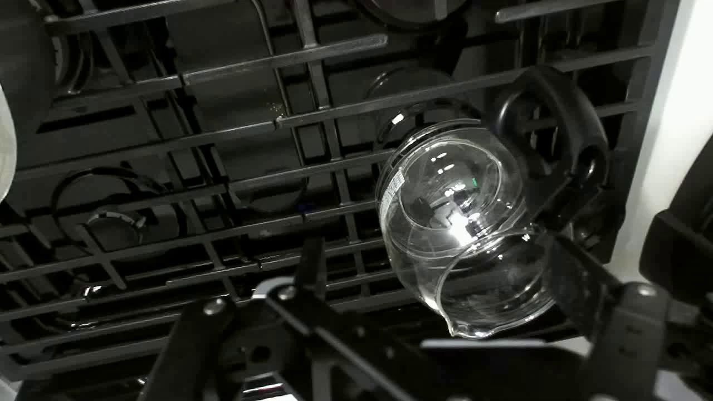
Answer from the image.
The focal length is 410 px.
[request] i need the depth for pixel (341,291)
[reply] ~47.9cm
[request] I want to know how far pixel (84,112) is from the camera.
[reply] ~34.2cm
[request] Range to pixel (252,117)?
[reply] ~37.3cm
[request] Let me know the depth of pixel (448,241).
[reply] ~28.7cm
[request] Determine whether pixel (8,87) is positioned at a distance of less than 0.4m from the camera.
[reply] Yep
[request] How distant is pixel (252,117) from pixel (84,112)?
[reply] ~13.6cm
